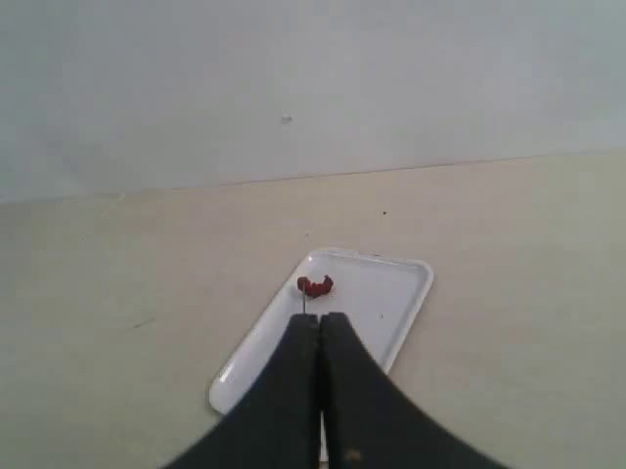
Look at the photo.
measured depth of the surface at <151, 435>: 551 mm.
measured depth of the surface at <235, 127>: 845 mm.
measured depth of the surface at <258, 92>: 776 mm.
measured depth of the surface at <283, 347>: 98 mm.
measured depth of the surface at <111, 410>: 603 mm.
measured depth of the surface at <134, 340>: 693 mm.
